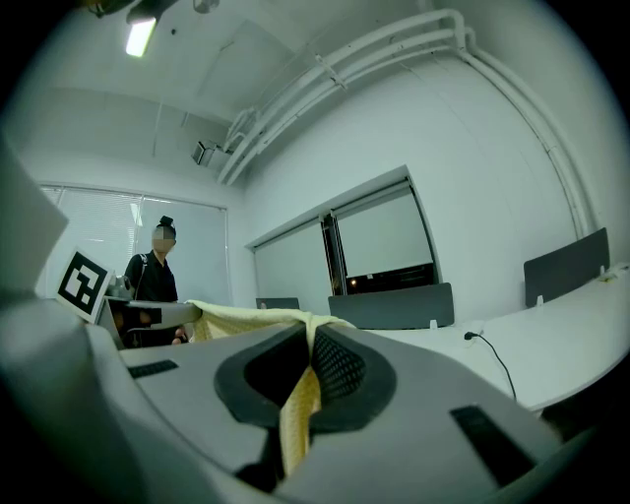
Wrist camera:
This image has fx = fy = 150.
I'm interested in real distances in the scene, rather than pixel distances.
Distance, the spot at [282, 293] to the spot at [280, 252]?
0.50 m.
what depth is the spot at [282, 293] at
1.73 m.
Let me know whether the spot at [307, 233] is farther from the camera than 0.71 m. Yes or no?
Yes.
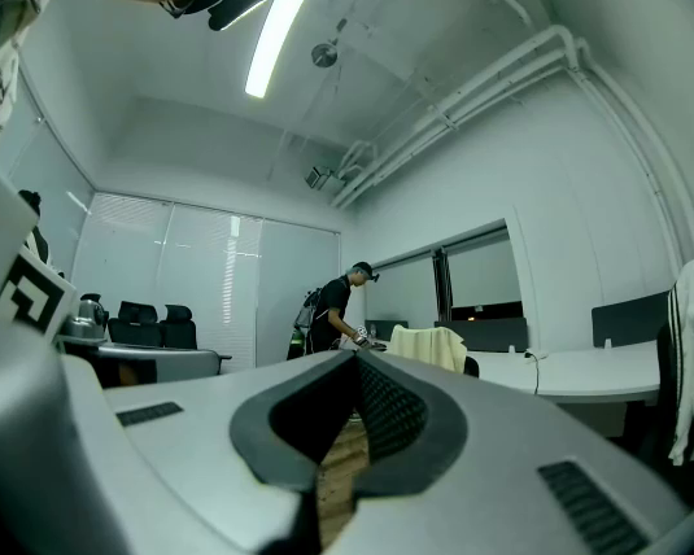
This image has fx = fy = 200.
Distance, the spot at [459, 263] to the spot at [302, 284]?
1.95 m.
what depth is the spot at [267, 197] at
2.50 m.
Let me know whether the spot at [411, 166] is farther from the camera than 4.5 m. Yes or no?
No.
